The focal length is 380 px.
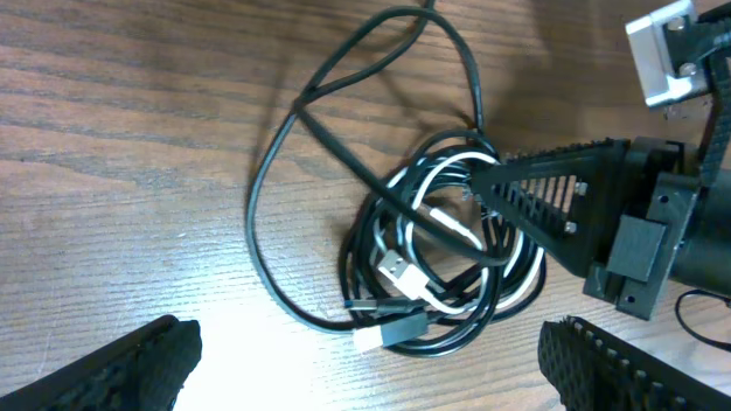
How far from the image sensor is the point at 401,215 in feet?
0.731

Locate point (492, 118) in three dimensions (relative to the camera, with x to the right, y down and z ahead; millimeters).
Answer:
(85, -58, 252)

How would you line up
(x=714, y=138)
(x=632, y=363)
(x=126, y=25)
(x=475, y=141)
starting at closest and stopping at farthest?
(x=632, y=363), (x=714, y=138), (x=126, y=25), (x=475, y=141)

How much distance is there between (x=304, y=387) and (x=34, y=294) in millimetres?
144

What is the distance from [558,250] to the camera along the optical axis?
0.193 meters

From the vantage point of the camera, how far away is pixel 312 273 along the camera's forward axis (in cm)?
22.1

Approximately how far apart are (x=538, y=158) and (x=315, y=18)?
0.140m

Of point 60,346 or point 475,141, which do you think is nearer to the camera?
point 60,346

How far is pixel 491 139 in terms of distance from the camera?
0.832ft

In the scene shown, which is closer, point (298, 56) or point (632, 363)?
point (632, 363)

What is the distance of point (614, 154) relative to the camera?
6.63 inches

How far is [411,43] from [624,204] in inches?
5.61

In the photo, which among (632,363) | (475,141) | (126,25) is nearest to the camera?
(632,363)

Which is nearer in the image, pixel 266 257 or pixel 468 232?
pixel 266 257

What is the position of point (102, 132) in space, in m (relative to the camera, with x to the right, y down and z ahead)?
(-0.122, -0.034, 0.176)

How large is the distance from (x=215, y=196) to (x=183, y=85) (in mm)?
56

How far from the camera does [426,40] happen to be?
0.228 meters

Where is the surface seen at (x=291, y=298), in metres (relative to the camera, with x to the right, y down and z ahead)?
(-0.043, 0.053, 0.219)

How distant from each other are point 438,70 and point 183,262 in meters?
0.182

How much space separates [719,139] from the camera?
0.497 feet

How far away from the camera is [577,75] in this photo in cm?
27.3

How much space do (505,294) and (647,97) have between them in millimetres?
142

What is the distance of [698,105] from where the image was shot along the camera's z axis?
32.8cm
